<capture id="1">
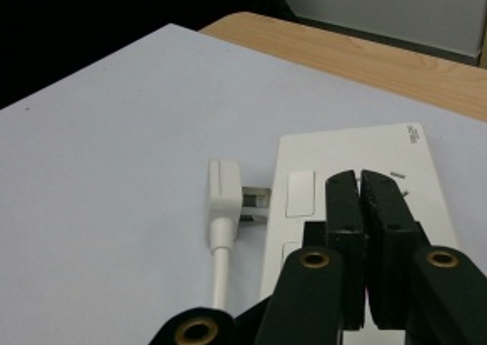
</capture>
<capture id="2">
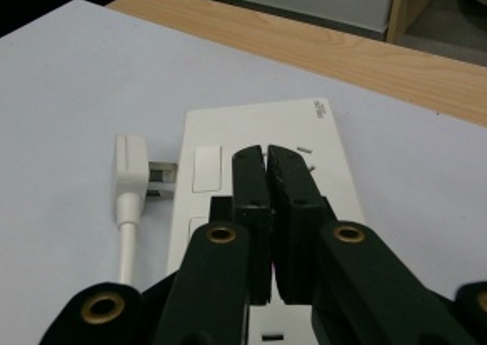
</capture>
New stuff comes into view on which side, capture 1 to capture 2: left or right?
Right.
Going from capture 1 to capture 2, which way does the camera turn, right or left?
Right.
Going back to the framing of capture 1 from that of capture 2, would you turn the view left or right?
Left.
